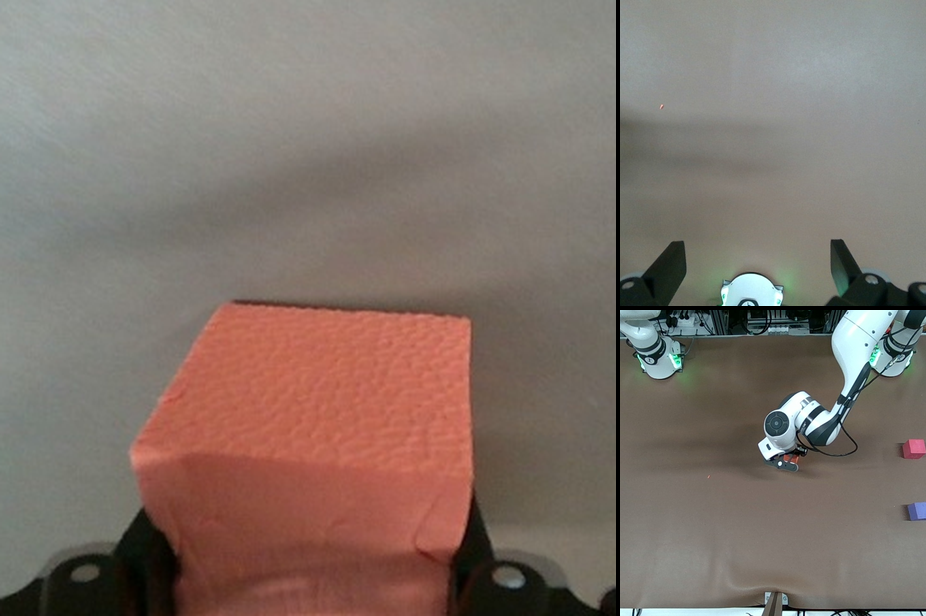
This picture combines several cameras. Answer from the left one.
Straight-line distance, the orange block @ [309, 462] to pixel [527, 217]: 7cm.
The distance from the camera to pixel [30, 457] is 20cm.
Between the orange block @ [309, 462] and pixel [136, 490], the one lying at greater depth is pixel [136, 490].
